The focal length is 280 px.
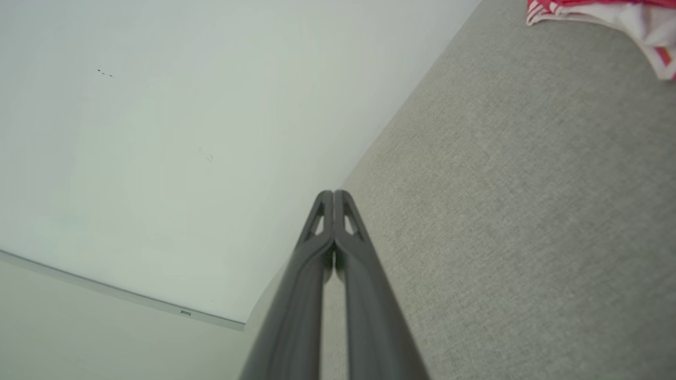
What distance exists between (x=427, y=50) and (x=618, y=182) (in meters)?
0.471

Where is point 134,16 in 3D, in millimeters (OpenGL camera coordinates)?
(-385, 328, -493)

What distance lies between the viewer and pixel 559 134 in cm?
17.3

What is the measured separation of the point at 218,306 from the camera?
1074 millimetres

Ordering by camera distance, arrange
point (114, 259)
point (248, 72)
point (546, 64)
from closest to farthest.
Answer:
1. point (546, 64)
2. point (248, 72)
3. point (114, 259)

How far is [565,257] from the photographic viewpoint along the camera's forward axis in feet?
0.480

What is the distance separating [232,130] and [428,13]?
18.24 inches

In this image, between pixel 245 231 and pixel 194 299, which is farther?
pixel 194 299

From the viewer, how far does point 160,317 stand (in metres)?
1.029

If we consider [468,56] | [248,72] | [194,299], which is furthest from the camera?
[194,299]

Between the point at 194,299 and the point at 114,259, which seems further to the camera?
the point at 194,299

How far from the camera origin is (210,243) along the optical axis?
2.813 feet

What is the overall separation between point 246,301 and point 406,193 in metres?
0.964

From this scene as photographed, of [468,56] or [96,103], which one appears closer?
[468,56]

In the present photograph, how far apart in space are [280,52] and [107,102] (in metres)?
0.415

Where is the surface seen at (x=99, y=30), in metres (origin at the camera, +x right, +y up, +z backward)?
(-0.466, 0.313, -0.507)

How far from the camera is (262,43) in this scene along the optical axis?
521 millimetres

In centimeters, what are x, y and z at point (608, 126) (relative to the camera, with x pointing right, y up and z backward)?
(14.9, 3.5, -15.0)

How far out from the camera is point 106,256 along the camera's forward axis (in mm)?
904

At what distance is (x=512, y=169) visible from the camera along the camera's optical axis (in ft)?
0.631

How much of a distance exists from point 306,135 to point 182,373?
3.798 ft

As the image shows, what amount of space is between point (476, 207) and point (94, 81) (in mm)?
762

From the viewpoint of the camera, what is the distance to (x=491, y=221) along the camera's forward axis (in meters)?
0.191
